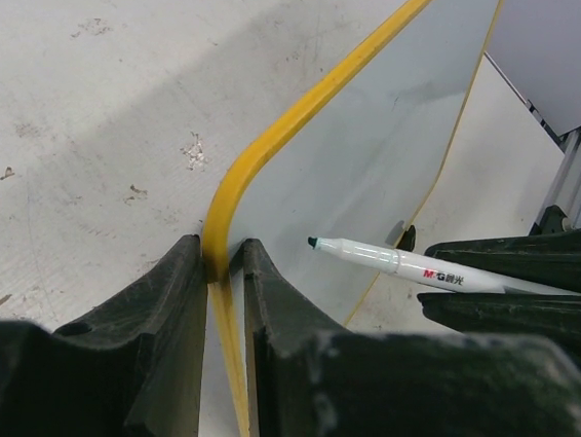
For the fingers to line up with the marker, the hand should shift 3.0 inches right.
The marker has a depth from the camera of 6.0 inches.
